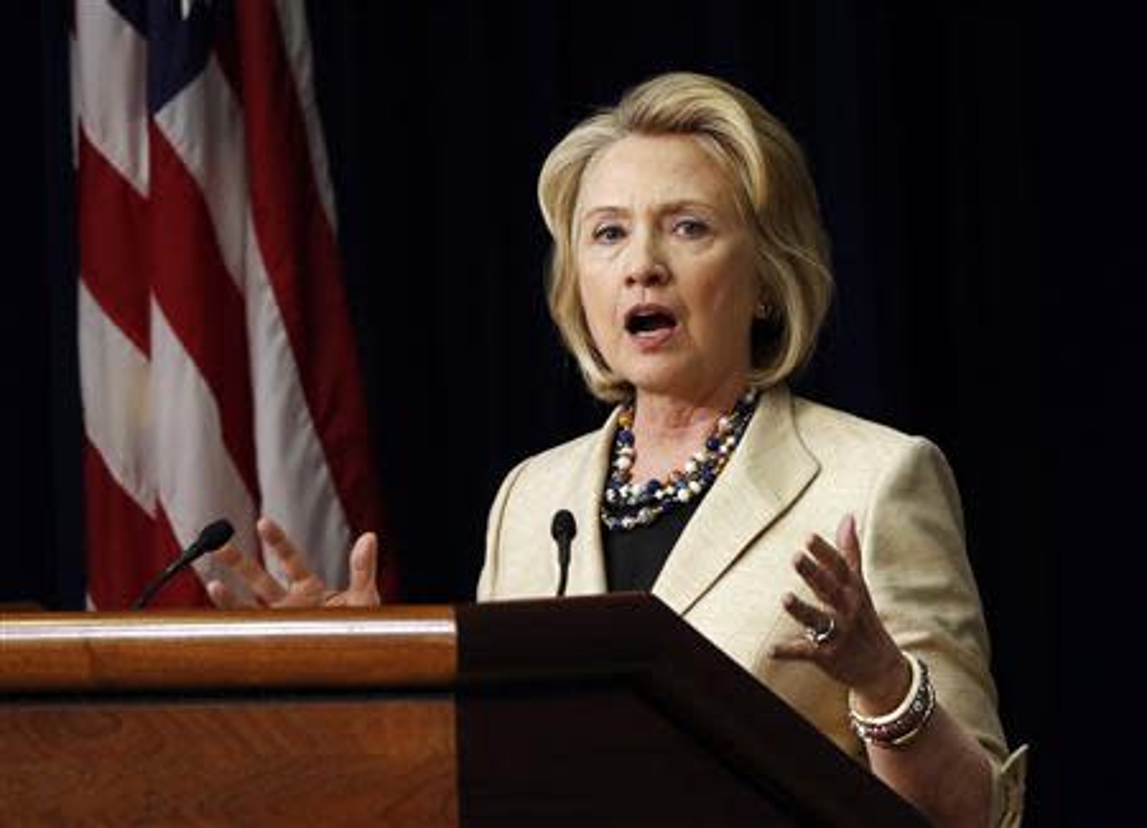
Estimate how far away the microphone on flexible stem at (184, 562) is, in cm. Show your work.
Edges: (132, 606), (232, 525)
Real size ~ 9.0 cm
Size in the image = sqrt((232 - 132)**2 + (606 - 525)**2) = 129 px
Focal length ~ 12690 px
Depth = focal length * real size / size in the image = 12690 * 9.0 / 129 = 885.3 cm
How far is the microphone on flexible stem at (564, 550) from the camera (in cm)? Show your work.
Edges: (563, 509), (563, 596)
Real size ~ 6.1 cm
Size in the image = 596 - 509 = 87 px
Depth = focal length * real size / size in the image = 12690 * 6.1 / 87 = 889.8 cm
